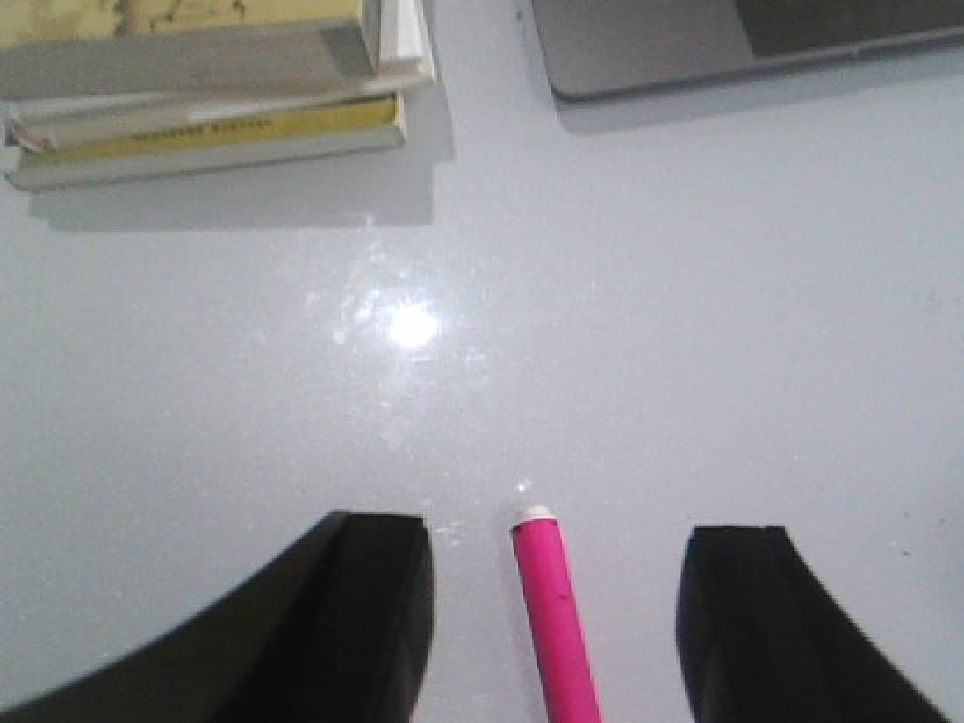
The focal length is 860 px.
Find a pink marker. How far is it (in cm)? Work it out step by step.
Position in the image: (539, 551)
Edges: (541, 682), (589, 671)
Apparent size = sqrt((589 - 541)**2 + (682 - 671)**2) = 49 px
True size ~ 1.5 cm
Depth = focal length * true size / apparent size = 860 * 1.5 / 49 = 26.3 cm
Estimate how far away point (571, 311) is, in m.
0.319
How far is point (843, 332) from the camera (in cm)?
31.4
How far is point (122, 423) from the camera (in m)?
0.306
